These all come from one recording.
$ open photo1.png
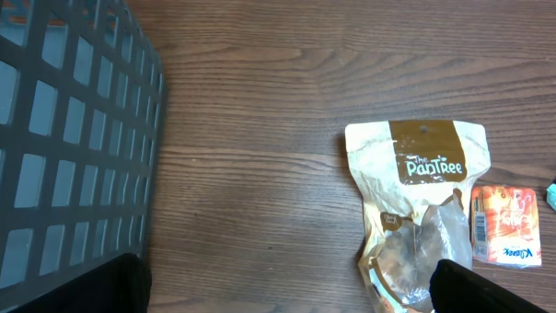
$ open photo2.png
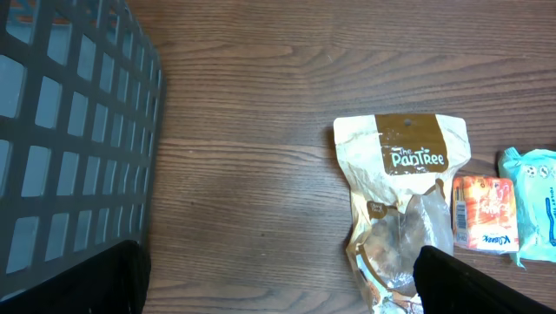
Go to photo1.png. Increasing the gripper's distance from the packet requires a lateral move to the left.
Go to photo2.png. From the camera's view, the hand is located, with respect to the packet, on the left.
